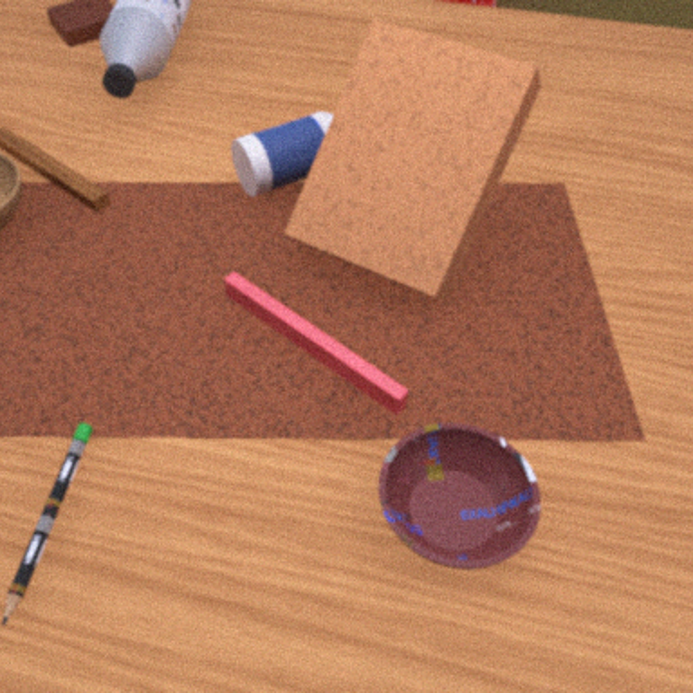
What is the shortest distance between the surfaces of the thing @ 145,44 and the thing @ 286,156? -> about 13.7 cm
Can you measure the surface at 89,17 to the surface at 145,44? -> about 14.6 cm
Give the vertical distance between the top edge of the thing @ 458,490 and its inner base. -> about 2.4 cm
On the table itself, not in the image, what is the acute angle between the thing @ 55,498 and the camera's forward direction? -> about 5 degrees
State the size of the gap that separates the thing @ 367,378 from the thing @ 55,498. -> about 14.6 cm
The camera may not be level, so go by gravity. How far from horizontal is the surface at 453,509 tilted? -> about 0 degrees
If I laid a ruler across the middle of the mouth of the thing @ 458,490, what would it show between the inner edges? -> about 8.7 cm
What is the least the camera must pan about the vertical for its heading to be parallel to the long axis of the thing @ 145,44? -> about 2 degrees
